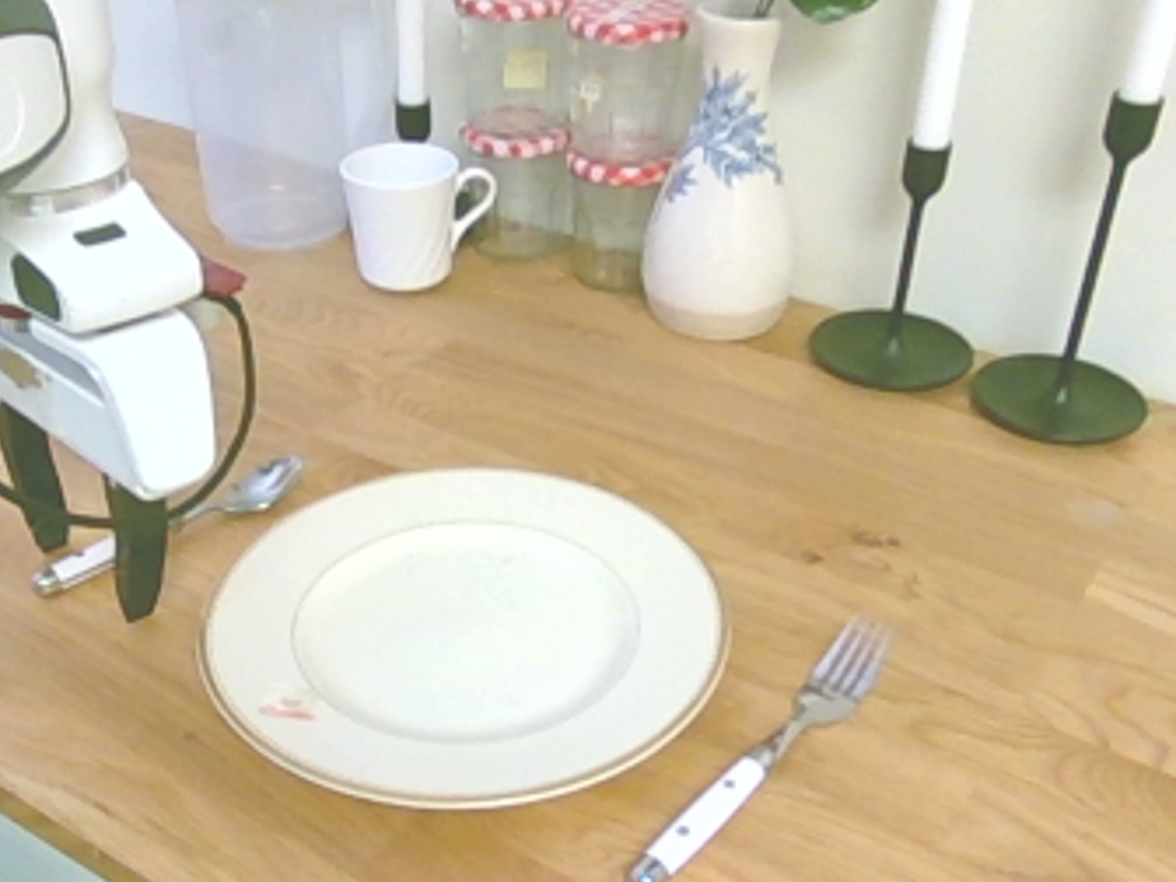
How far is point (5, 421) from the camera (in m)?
0.700
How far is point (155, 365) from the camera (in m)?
0.575
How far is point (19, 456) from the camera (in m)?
0.705
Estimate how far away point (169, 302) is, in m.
0.574
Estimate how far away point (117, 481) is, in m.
0.630
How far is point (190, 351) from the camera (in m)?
0.585
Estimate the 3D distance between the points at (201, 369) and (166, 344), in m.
0.019
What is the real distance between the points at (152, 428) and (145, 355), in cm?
3.1
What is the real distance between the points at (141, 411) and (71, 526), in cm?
19.1
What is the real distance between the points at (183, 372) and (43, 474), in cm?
17.1
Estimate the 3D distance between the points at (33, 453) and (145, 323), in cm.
16.3
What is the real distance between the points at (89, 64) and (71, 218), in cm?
6.1
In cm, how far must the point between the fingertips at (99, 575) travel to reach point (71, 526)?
4.2
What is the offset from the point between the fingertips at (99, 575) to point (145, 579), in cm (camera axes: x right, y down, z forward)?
3.6, 0.2, -4.4
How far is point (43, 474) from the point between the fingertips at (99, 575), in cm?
6.0
